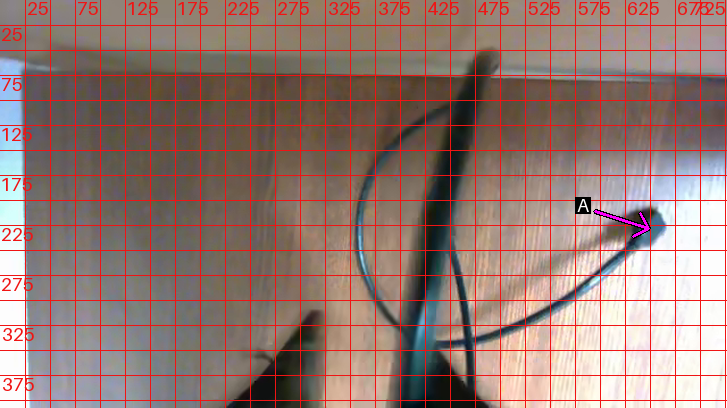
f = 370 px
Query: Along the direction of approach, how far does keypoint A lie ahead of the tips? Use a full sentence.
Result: Only counting the approach direction, keypoint A is forward of the fingertip plane by 135 mm.
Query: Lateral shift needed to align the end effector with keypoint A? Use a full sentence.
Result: The lateral offset of keypoint A from the gripper fingertips is 183 mm right.
